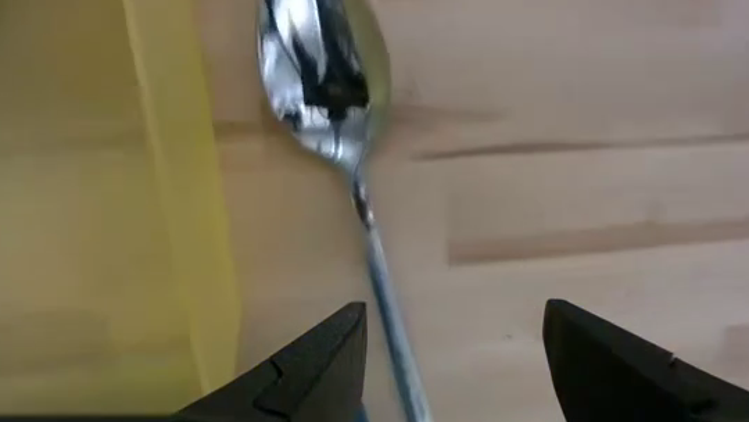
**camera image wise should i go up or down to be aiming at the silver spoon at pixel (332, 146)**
Up

